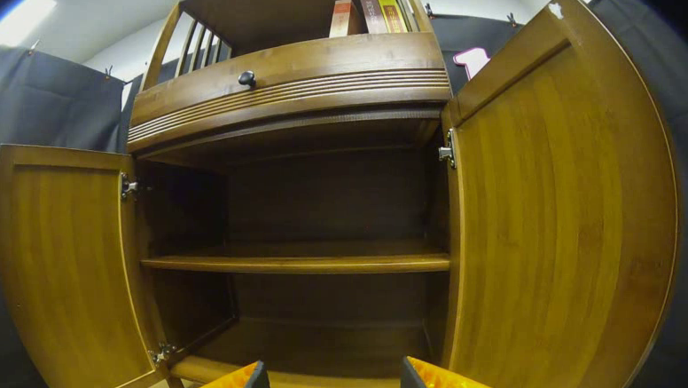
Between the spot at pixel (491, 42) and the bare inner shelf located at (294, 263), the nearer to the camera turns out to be the bare inner shelf located at (294, 263).
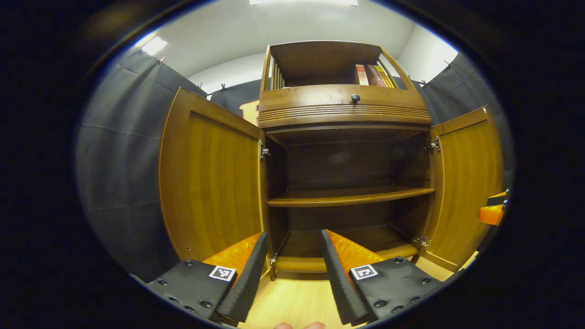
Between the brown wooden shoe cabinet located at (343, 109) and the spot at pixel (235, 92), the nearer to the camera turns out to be the brown wooden shoe cabinet located at (343, 109).
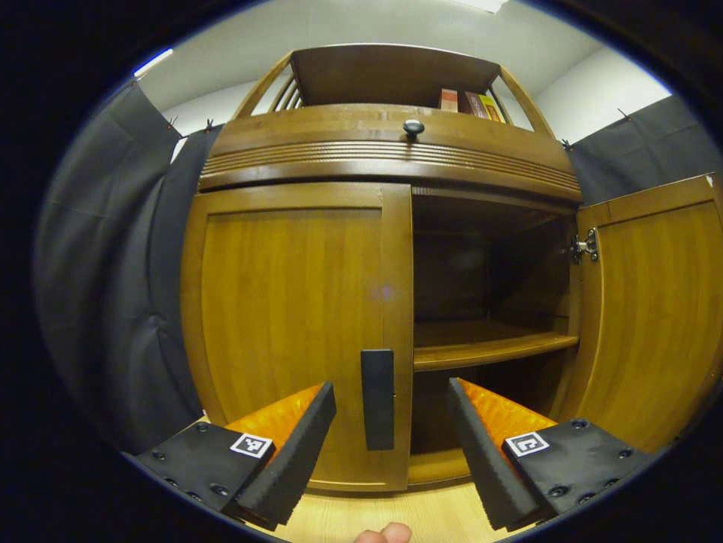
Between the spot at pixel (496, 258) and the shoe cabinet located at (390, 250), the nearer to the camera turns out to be the shoe cabinet located at (390, 250).
